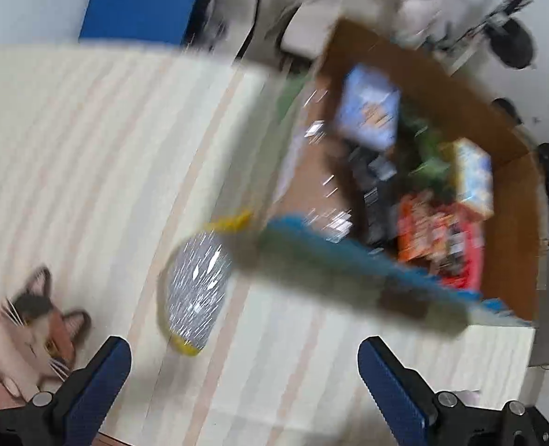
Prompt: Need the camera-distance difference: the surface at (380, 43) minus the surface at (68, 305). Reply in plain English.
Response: by 46 millimeters

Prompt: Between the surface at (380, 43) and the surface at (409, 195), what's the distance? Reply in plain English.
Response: About 176 millimeters, straight-line.

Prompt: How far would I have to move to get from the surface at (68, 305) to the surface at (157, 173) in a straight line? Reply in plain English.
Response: Approximately 161 millimeters.

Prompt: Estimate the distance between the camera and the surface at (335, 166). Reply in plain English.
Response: I'd estimate 304 millimeters.

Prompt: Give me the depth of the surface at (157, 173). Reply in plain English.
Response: That's 271 millimeters.

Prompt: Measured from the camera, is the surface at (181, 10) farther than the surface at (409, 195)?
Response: yes

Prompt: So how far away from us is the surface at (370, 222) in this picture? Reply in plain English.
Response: Roughly 269 millimeters from the viewpoint.

